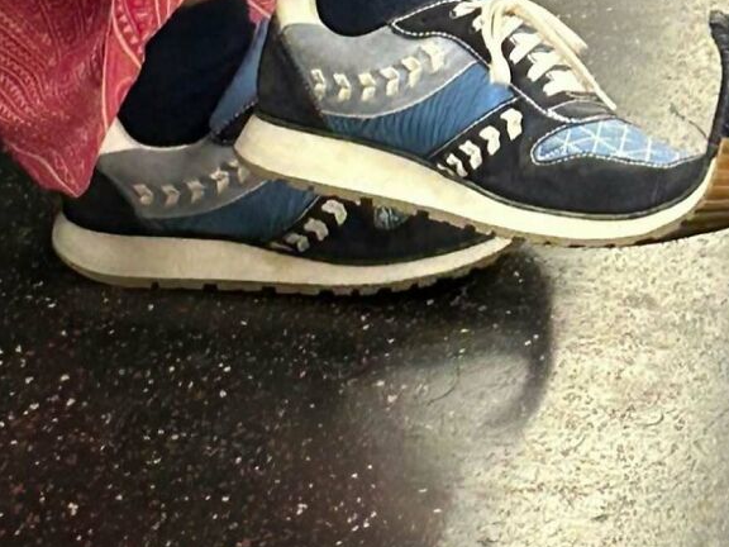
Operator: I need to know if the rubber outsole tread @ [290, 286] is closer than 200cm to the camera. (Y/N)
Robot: Y.
